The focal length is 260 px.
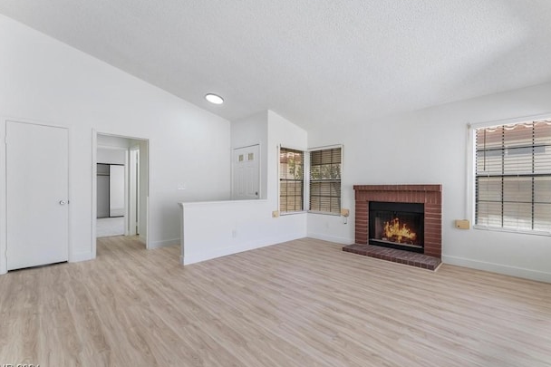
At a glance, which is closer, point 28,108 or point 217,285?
point 217,285

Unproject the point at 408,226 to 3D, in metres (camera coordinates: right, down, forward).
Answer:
(2.28, 0.73, 4.39)

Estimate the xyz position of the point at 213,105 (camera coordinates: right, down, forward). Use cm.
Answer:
(-125, -157, 525)

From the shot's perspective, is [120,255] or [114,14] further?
[120,255]

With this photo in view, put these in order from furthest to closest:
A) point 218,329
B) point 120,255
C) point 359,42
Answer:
point 120,255
point 359,42
point 218,329

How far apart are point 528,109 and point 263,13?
3515 millimetres

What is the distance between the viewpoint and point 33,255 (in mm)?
3768

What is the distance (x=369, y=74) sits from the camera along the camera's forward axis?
11.5ft

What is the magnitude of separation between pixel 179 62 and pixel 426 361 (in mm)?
4496

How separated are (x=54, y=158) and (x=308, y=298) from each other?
13.7 feet

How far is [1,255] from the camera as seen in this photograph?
3.53 metres

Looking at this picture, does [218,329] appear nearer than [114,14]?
Yes

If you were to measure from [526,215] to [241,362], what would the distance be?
3.91 m

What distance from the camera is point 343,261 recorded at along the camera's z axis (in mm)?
4016

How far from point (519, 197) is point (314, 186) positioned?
3.43m

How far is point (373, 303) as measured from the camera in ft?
8.49

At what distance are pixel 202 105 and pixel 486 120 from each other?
4866 millimetres

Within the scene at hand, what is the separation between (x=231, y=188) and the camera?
6.05 metres

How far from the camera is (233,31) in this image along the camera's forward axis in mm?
3106

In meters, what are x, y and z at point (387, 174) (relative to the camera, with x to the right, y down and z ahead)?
(2.01, -0.16, 4.59)

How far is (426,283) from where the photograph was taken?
312 cm

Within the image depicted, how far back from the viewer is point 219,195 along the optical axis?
5.86 metres

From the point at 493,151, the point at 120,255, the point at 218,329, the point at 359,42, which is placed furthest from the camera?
the point at 120,255
